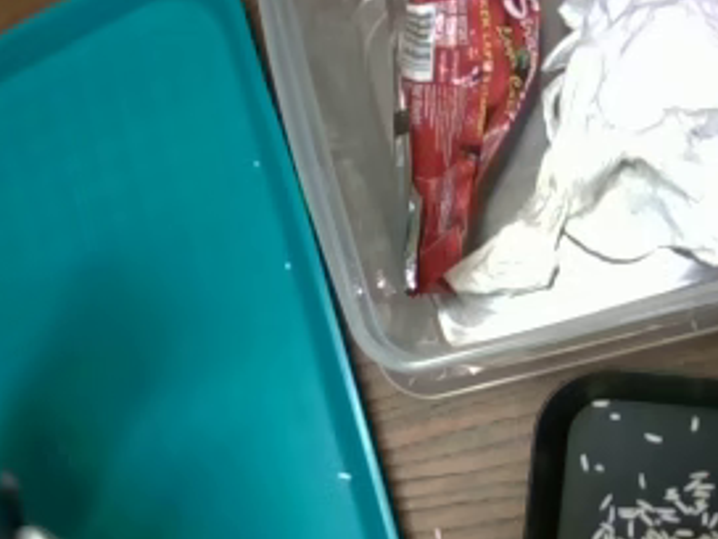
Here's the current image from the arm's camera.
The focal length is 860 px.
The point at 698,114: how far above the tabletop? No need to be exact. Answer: Its height is 41 mm.
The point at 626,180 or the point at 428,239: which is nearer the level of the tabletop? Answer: The point at 626,180 is lower.
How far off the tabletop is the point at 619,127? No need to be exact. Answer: It's 40 mm up.
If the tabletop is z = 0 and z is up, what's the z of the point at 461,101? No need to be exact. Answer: Its height is 23 mm.
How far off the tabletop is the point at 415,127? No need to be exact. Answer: It's 26 mm up.
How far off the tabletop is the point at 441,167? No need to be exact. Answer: It's 31 mm up.
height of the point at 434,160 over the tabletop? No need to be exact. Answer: It's 30 mm up.
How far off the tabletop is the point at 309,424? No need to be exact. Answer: Its height is 0 mm.
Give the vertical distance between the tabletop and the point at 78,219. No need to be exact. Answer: It's 0 mm up.
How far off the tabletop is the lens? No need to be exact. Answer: It's 357 mm up.
